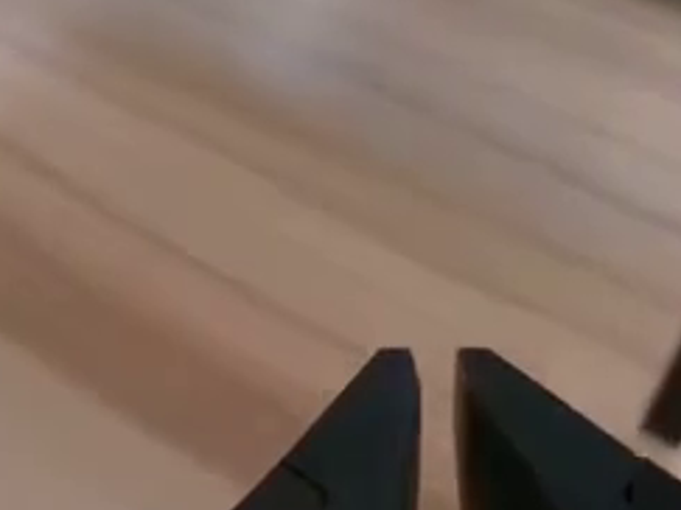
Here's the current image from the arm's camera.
what depth is pixel 222,396 at
In centimeters, please.
Answer: 23.5cm
Tell me how far into the scene pixel 626,102 sits, measured from the camera. In centimeters, please.
Answer: 31.6cm
Is pixel 186,435 or pixel 427,4 the nearer one?
Answer: pixel 186,435
how far is it pixel 354,368 to pixel 475,304
In centimeters, please.
Answer: 4.1cm
At what distance from the camera does pixel 475,304 appear? In centimeters, please.
Answer: 25.6cm
